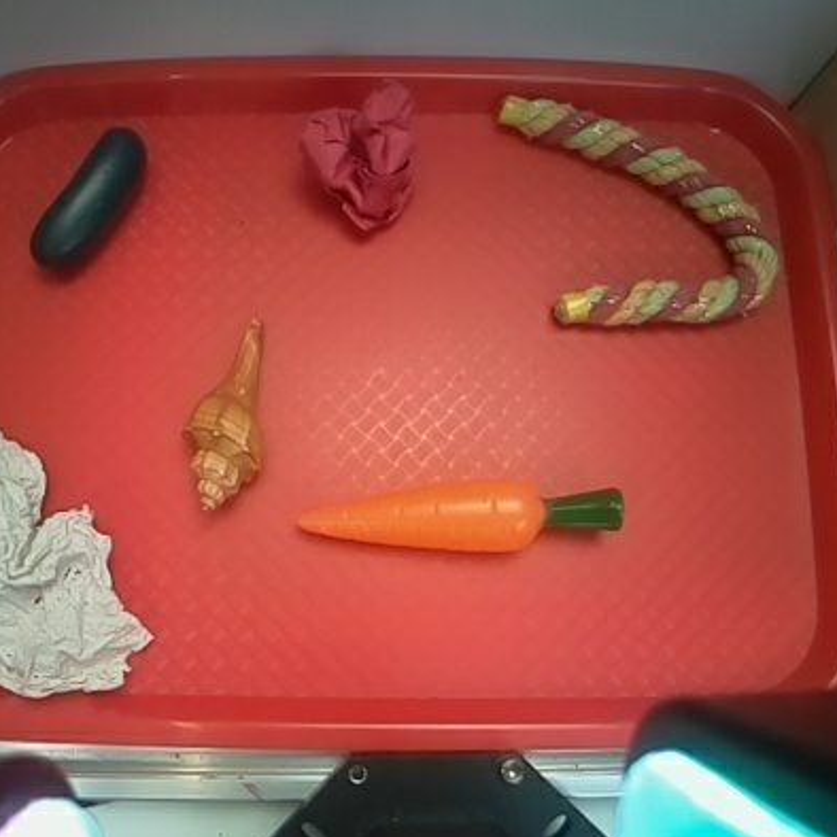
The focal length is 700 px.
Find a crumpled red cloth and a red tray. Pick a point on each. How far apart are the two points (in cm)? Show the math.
Crumpled red cloth: pixel (366, 156), depth ≈ 28.7 cm
Red tray: pixel (829, 534), depth ≈ 29.2 cm
Offset in the image plane ≈ 25.3 cm
Depth offset = 29.2 - 28.7 = 0.5 cm
Distance = √(offset in the image plane² + depth offset²) = √(25.3² + 0.5²) = 25.3 cm
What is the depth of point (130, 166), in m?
0.297
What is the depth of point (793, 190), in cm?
30.9
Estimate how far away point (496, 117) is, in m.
0.317
